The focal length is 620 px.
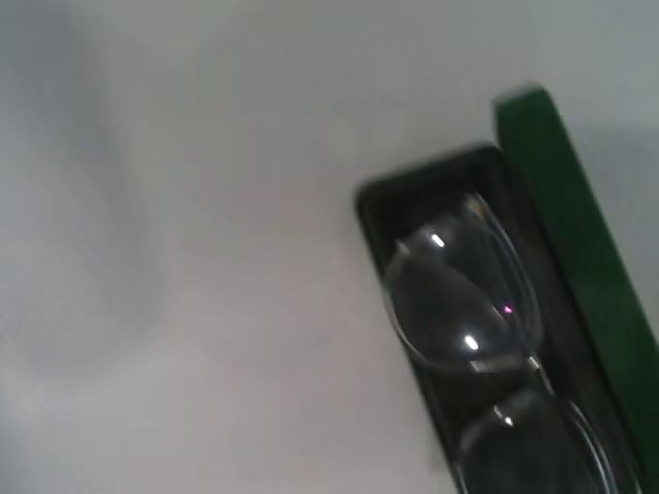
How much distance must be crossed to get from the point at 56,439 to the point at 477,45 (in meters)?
0.254

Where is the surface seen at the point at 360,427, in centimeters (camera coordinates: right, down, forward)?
(1.0, 7.6, 26.5)

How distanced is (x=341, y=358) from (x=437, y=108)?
4.84 inches

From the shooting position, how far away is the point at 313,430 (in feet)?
0.870

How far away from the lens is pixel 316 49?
294 mm

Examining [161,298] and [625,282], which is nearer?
[625,282]

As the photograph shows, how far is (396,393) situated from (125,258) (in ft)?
0.435

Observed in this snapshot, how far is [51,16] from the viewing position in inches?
11.54

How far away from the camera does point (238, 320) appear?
27.3 centimetres

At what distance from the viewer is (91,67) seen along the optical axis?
0.290 metres

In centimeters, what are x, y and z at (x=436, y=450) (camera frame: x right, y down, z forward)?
(4.2, 8.5, 26.2)

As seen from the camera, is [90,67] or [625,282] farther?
[90,67]

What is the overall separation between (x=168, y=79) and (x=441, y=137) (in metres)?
0.129

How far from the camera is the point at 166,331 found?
0.890ft

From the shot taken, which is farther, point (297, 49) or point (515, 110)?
point (297, 49)

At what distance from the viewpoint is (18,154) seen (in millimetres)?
282

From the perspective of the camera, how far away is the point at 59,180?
28.1 centimetres

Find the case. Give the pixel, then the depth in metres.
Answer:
(565, 197), 0.184 metres

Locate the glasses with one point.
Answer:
(462, 298)
